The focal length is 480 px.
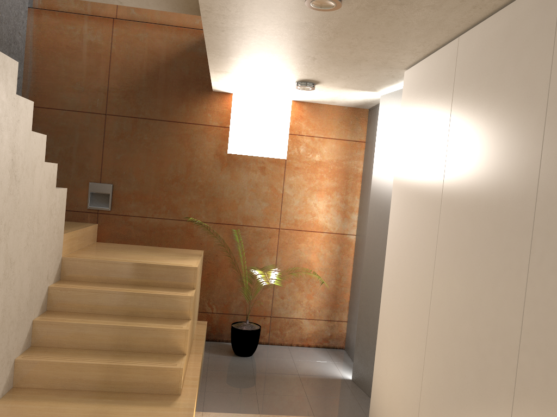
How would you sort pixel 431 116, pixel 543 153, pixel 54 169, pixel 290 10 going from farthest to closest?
pixel 54 169, pixel 431 116, pixel 290 10, pixel 543 153

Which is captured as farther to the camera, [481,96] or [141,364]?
[141,364]

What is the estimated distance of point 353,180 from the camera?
5.00m

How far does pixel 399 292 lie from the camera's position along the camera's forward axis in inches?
122

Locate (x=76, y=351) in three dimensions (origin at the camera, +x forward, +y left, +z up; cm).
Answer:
(327, 137, -97)

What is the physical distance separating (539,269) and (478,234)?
46 centimetres

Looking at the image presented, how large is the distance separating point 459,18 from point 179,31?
3129mm

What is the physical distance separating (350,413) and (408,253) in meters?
1.41

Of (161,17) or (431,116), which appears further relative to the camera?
(161,17)

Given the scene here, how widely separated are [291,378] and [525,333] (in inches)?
106

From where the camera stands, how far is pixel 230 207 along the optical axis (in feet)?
16.0

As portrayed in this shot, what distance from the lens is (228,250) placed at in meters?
4.90

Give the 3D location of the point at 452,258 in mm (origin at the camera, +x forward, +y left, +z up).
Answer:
(2419, -874, -250)

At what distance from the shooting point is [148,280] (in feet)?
12.6

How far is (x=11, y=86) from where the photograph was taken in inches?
105

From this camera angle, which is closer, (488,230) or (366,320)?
(488,230)

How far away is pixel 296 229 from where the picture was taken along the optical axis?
195 inches

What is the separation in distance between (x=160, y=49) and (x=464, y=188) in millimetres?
3474

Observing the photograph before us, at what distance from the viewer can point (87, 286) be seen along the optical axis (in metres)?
3.62

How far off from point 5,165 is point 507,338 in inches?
104

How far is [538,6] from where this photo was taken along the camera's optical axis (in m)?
1.91

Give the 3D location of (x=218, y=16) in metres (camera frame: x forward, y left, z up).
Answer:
(2.65, 0.33, 1.06)

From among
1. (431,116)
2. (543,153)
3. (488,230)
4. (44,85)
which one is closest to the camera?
(543,153)
